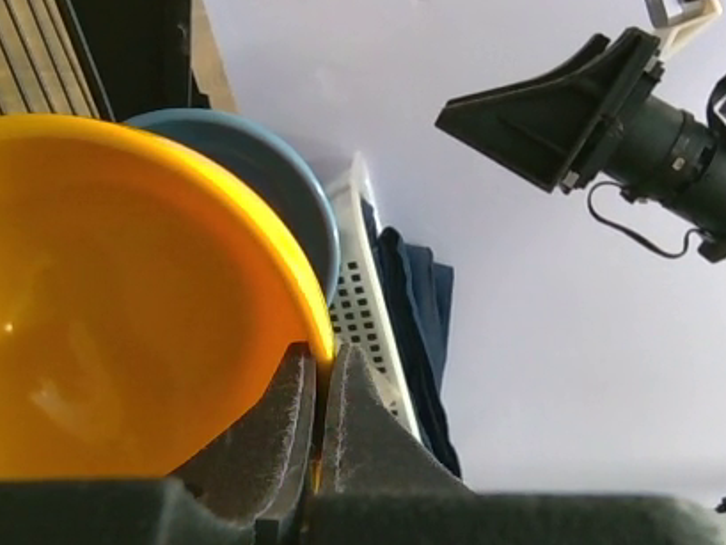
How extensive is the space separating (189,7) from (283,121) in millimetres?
453

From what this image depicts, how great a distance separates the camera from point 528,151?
0.41 meters

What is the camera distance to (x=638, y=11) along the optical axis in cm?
68.9

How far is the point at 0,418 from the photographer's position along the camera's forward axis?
6.33 inches

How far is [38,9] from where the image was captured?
1.084ft

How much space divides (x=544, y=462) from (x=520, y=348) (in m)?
0.16

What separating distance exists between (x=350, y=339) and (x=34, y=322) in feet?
1.38

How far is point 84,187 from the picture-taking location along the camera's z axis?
0.485 ft

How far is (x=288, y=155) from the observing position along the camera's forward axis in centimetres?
27.0

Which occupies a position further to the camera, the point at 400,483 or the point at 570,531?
the point at 400,483

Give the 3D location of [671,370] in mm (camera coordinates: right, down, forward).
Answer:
(369, 117, 830)

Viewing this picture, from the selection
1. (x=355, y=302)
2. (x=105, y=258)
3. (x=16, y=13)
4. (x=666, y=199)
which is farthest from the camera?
(x=355, y=302)

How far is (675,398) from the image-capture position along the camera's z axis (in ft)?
2.76

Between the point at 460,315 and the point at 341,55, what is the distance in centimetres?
32.5

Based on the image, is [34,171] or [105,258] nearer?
[34,171]

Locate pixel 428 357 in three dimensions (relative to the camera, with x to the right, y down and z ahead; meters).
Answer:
(0.059, 0.077, 0.632)

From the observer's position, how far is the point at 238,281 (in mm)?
160

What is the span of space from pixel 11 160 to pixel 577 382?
798mm

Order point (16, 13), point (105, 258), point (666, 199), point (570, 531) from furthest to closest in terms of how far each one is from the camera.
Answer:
point (666, 199) > point (16, 13) > point (105, 258) > point (570, 531)

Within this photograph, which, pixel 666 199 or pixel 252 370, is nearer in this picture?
pixel 252 370

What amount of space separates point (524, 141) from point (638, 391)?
0.54 m

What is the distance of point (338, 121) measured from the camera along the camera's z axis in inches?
29.65

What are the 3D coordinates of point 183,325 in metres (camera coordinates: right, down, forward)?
(-0.044, 0.013, 0.169)
